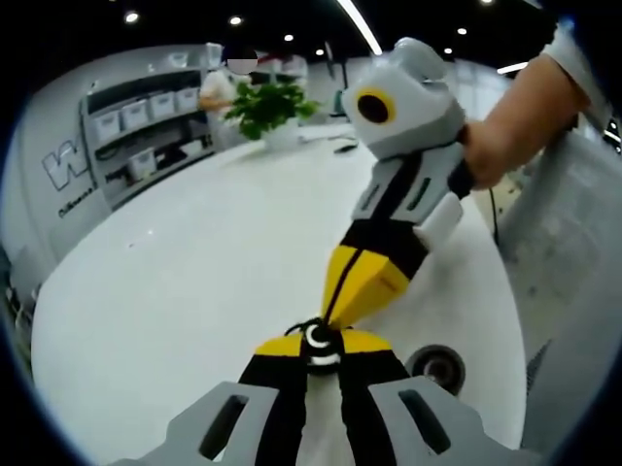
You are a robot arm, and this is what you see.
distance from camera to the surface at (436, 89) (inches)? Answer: 3.6
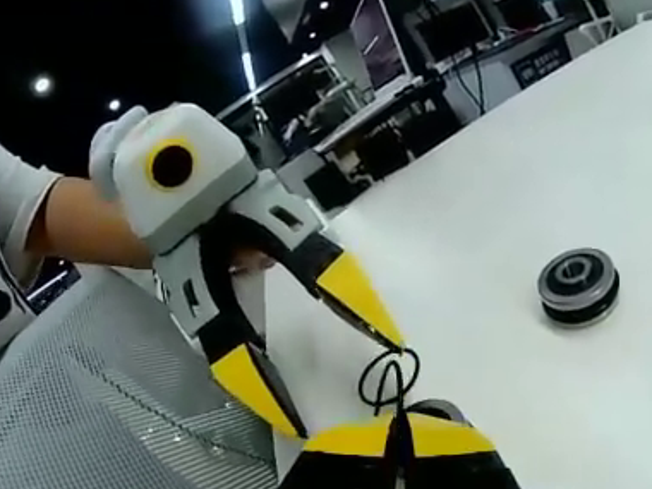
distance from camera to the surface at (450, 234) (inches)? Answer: 12.1
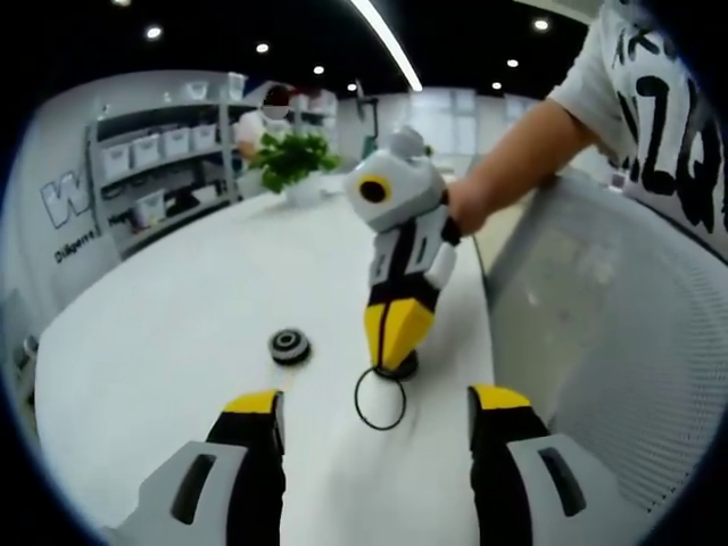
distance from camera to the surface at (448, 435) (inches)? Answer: 5.9
